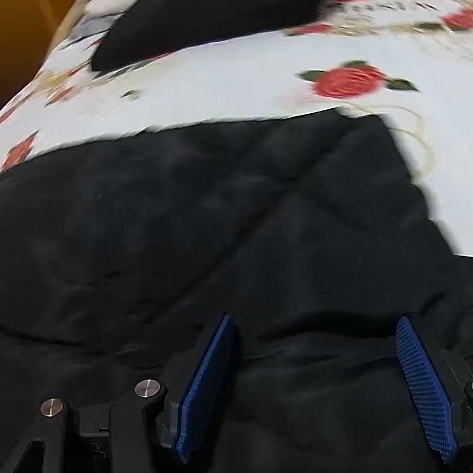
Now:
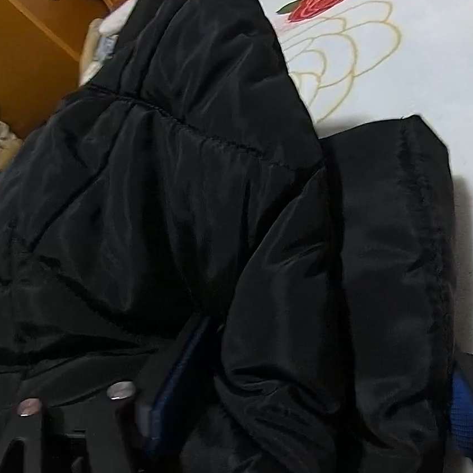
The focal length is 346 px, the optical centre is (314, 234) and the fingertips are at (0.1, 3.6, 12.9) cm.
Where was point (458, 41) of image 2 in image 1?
out of view
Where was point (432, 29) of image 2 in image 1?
[458, 160]
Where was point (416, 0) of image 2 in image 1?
[443, 123]
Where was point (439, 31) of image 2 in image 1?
[463, 164]
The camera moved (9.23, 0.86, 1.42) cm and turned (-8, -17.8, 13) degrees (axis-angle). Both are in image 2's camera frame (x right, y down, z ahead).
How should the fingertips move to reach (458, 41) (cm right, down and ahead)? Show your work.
Same point in image 1: out of view, so can't triangulate
Depth: about 17.1 cm
Right of the camera: about 8.6 cm
Down from the camera: about -11.6 cm
Offset = (right, down, depth) - fingertips = (8.6, -11.6, 17.1) - (0.1, 3.6, 12.9) = (8.5, -15.2, 4.2) cm
If I closed now, would that point be between the fingertips? no
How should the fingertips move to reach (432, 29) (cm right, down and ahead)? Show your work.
Same point in image 1: (458, 160)
Lens distortion: large, but it has little effect on this depth
Without the rotation = (458, 160) rotated by (8, 17.8, -13) degrees = (586, 32)
Parallax in x = 586 - 432 = 154 px
Pixels from centre = 586 - 314 = 272 px
Depth = (focal length * move right - pixels from centre * move ahead) / parallax = (346 * 9.23 - 272 * 1.42) / 154 = (3193.58 - 386.24) / 154 = 2807.34 / 154 = 18.2 cm
Right of the camera: about 7.5 cm
Down from the camera: about -13.0 cm
Offset = (right, down, depth) - fingertips = (7.5, -13.0, 18.2) - (0.1, 3.6, 12.9) = (7.4, -16.6, 5.3) cm
If I closed now, would that point be between the fingertips? no
